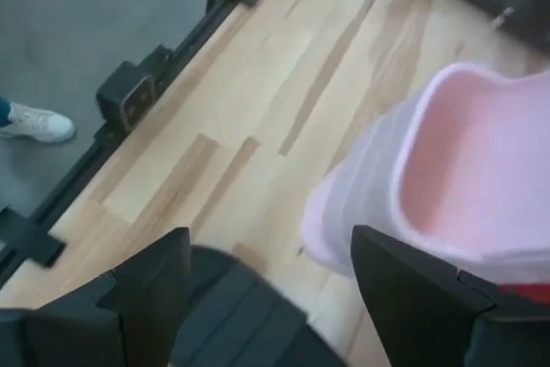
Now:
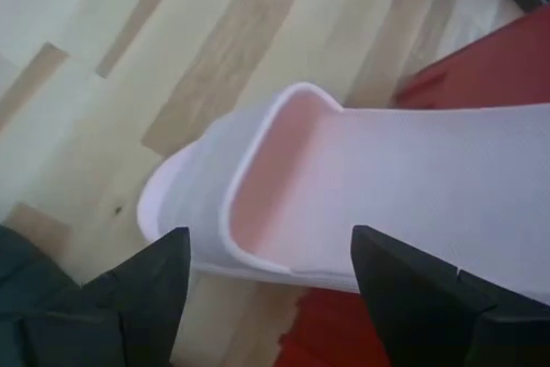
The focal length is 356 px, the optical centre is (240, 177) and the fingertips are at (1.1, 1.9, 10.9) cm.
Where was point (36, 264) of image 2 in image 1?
[259, 284]
